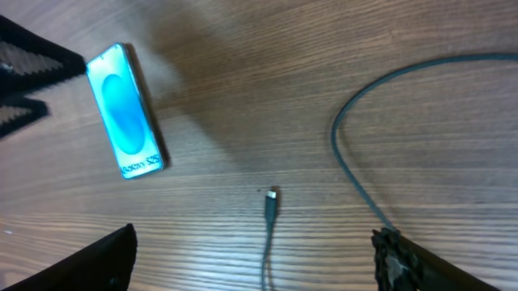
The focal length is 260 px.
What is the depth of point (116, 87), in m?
0.29
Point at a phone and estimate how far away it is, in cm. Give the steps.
Position in the image: (128, 125)
Endpoints: (103, 52), (145, 173)
Span in the image = √((145 − 103)² + (173 − 52)²) = 128 px
True span ≈ 14.3 cm
Depth = focal length × true span ÷ span in the image = 260 × 14.3 ÷ 128 = 29.0 cm
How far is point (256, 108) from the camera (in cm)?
24.1
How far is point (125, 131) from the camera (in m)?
0.30
